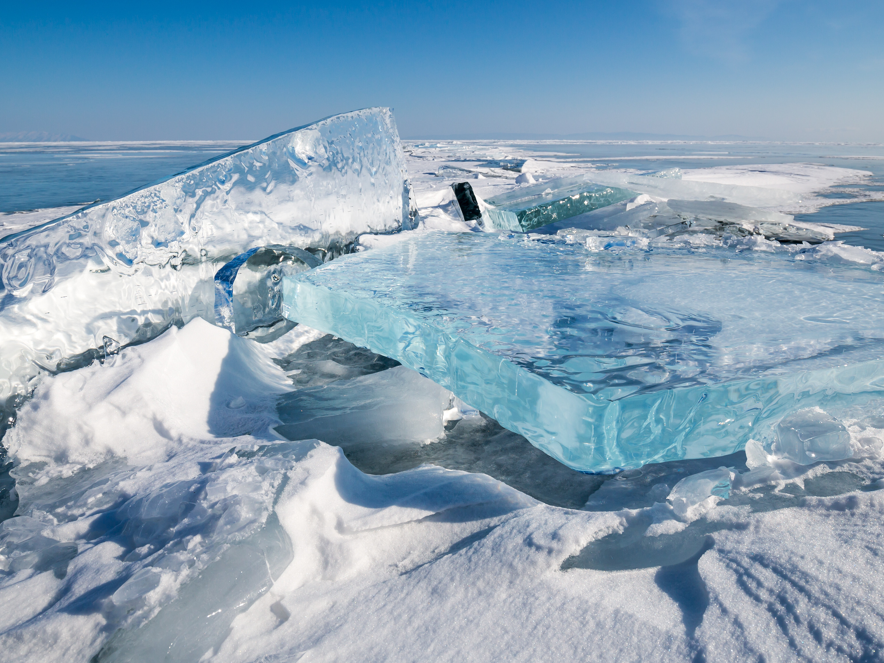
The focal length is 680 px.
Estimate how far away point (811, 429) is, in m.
1.48
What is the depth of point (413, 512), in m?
1.46
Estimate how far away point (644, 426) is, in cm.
145.7
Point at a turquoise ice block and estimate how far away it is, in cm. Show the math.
Location: (550, 203)
Edges: (486, 213), (637, 191)
Size in the image = sqrt((637 - 486)**2 + (213 - 191)**2) = 153 px
Actual size ~ 85.0 cm
Depth = focal length * actual size / size in the image = 680 * 85.0 / 153 = 377.8 cm
